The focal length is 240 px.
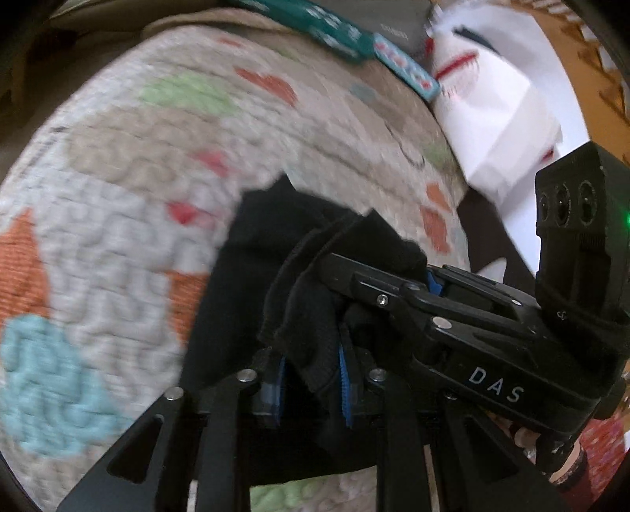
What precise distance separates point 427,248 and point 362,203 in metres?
0.129

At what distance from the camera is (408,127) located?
45.5cm

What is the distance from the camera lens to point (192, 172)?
145mm

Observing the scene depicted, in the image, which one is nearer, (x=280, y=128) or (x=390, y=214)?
(x=280, y=128)

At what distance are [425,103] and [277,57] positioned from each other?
1.306 ft

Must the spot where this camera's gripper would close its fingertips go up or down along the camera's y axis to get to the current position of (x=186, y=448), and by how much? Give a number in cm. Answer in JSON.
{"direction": "down", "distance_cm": 2.0}

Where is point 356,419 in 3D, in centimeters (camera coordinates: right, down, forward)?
(1.3, 4.6, 6.1)

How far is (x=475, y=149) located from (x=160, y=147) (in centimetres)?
57.6

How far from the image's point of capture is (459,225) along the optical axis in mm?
449

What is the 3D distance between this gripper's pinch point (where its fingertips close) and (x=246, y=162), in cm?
14.0

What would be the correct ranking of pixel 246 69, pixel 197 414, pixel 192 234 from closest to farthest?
pixel 197 414
pixel 192 234
pixel 246 69

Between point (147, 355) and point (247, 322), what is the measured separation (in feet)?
0.197

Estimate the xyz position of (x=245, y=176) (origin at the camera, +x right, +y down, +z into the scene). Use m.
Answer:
(-0.054, -0.070, 0.176)

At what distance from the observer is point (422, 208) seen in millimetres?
343

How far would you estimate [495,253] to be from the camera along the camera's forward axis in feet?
1.370

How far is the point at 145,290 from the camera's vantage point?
10.8 centimetres

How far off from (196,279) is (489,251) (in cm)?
54.7

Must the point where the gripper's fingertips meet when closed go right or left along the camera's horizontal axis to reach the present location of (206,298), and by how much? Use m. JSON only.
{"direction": "left", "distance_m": 0.060}

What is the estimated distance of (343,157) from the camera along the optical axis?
0.265m

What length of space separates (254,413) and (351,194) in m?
0.239

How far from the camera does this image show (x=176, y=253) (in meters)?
0.125

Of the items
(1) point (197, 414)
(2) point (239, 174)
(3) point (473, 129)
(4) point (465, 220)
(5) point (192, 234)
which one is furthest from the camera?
(4) point (465, 220)

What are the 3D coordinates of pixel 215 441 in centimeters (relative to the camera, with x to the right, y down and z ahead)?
(-2.5, 4.5, 4.6)

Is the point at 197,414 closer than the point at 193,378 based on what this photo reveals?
Yes

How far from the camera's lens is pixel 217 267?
0.137 m

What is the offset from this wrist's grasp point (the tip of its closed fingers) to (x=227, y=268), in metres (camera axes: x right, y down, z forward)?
(-0.051, -0.033, 0.007)
